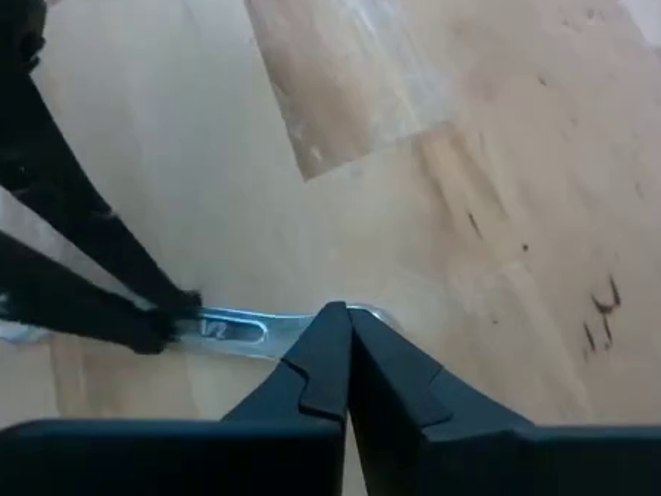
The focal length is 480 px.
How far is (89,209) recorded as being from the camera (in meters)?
0.129

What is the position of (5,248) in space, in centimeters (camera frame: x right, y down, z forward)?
(-8.4, 0.0, 11.7)

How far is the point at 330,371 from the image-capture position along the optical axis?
0.237 ft

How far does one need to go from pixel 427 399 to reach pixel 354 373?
0.024 meters

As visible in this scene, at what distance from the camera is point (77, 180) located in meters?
0.125

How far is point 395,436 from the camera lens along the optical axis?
2.69 inches

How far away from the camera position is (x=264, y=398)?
0.064m

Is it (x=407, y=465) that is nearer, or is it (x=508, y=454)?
(x=508, y=454)

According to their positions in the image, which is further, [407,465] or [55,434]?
[407,465]

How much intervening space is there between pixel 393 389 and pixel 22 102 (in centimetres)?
10.9

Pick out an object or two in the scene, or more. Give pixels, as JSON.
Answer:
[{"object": "slim silver wrench", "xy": [256, 331]}]

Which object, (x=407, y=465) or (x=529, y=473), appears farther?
(x=407, y=465)

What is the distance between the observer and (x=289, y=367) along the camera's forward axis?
74mm

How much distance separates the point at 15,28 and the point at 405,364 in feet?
0.370

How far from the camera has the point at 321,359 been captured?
0.076m

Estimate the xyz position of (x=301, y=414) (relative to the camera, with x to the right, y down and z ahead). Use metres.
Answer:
(-0.004, 0.021, 0.060)

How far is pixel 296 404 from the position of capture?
0.063m
